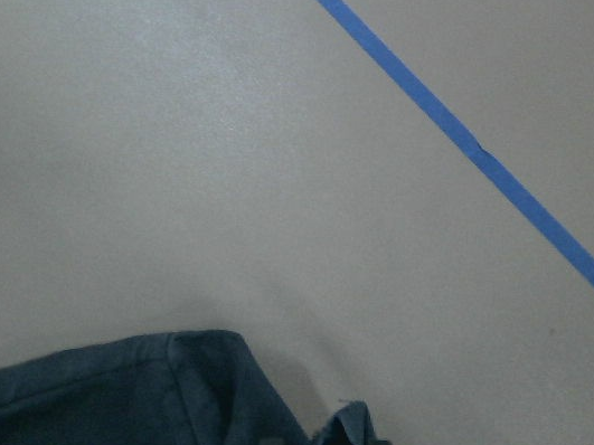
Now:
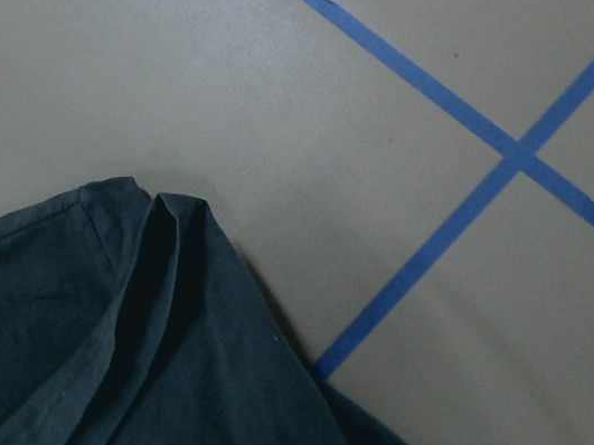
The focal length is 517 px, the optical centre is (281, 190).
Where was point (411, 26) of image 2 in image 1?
[576, 200]
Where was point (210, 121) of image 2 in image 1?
[335, 269]
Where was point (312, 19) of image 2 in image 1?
[465, 169]
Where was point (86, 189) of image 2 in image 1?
[176, 342]
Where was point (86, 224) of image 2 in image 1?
[173, 391]
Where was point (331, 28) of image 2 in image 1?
[487, 184]
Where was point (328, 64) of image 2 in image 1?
[481, 226]
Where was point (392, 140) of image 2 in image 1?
[552, 332]
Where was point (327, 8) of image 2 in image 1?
[483, 160]
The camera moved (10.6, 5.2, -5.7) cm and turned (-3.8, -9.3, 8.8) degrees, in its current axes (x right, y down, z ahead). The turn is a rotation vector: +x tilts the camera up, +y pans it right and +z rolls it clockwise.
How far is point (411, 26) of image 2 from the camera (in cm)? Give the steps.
Same point in image 1: (576, 200)
Lens distortion: small
Corrected for the turn = (576, 200) rotated by (3.8, 9.3, -8.8) degrees = (696, 107)
Disparity in x = 696 - 411 = 285 px
Pixels from centre = 696 - 281 = 415 px
Depth = (focal length × move right - pixels from centre × move ahead) / disparity = (517 × 10.6 - 415 × (-5.7)) / 285 = (5480.2 - (-2365.5)) / 285 = 7845.7 / 285 = 27.5 cm
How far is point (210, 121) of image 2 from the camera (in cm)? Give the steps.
Same point in image 1: (335, 269)
Lens distortion: small
Corrected for the turn = (335, 269) rotated by (3.8, 9.3, -8.8) degrees = (430, 220)
Disparity in x = 430 - 210 = 220 px
Pixels from centre = 430 - 281 = 149 px
Depth = (focal length × move right - pixels from centre × move ahead) / disparity = (517 × 10.6 - 149 × (-5.7)) / 220 = (5480.2 - (-849.3)) / 220 = 6329.5 / 220 = 28.8 cm
